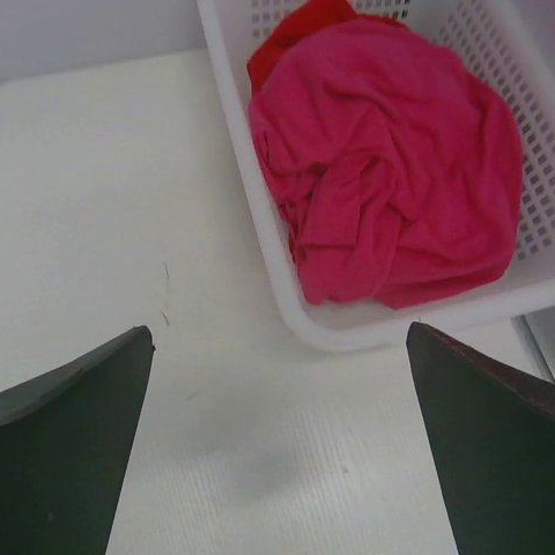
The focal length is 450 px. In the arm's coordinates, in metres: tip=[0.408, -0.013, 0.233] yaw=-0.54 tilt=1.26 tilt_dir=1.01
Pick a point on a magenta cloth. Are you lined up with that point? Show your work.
Magenta cloth: pixel (390, 153)
Where the gripper would land if lowered vertically: (263, 410)
Error right in the picture ≈ 0.091 m
Error up in the picture ≈ 0.179 m
Picture right, in the arm's axes = (cos(yaw), sin(yaw)) = (cos(-0.54), sin(-0.54)) = (0.858, -0.514)
Picture up, in the arm's axes = (-sin(yaw), cos(yaw)) = (0.514, 0.858)
Move = error right × picture right + error up × picture up = 0.091 × (0.858, -0.514) + 0.179 × (0.514, 0.858) = (0.170, 0.107) m
Target = tip + move = (0.408, -0.013) + (0.170, 0.107) = (0.578, 0.094) m
Length of the move = √(0.170² + 0.107²) = 0.201 m
Lined up (within 0.02 m)? 0.201 ≥ 0.02, so no
